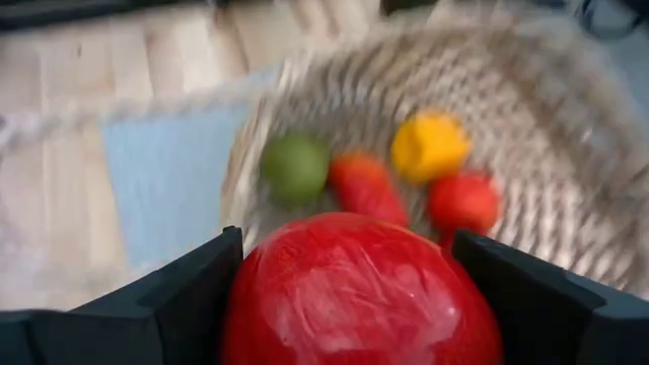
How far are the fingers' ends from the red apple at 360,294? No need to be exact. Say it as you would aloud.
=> four centimetres
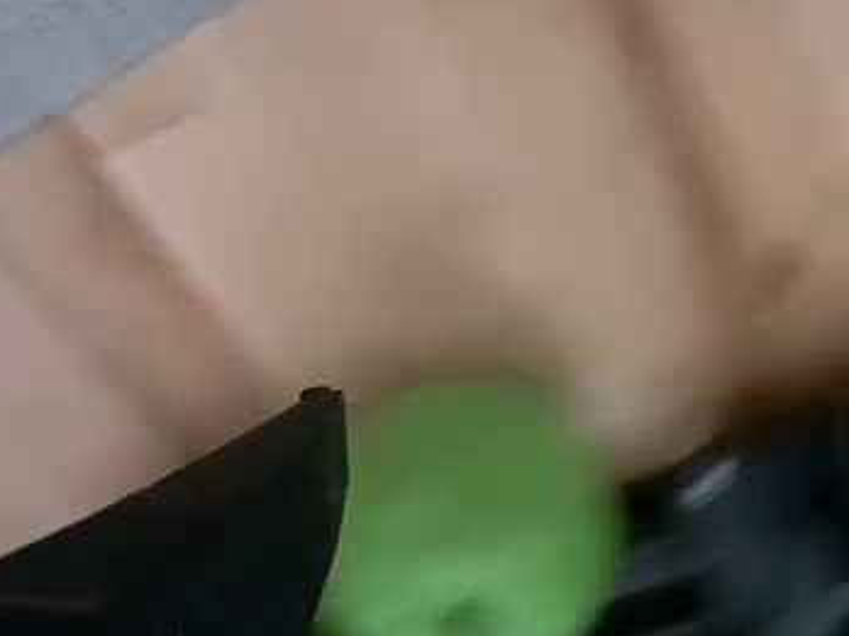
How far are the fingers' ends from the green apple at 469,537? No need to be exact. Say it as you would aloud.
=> eleven centimetres
